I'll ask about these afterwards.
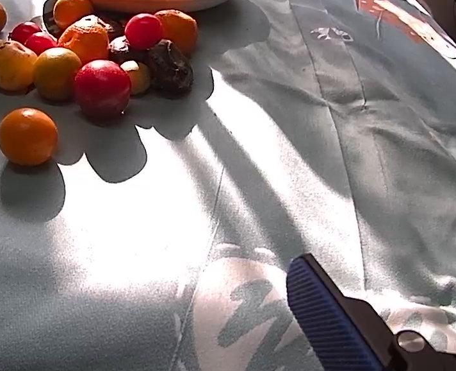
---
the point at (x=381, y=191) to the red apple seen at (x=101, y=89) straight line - 19.5 cm
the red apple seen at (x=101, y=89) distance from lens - 23.5 cm
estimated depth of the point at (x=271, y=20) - 42.5 cm
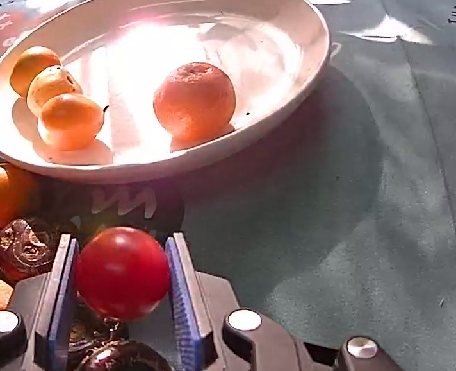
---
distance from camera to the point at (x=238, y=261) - 17.6 cm
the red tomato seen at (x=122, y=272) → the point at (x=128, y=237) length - 1.2 cm
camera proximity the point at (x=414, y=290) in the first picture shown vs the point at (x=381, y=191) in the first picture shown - The point at (x=414, y=290) in the first picture shown
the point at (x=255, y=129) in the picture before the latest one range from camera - 27.2 cm
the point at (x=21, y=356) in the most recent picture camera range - 6.7 cm
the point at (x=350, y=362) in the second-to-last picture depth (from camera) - 8.4 cm
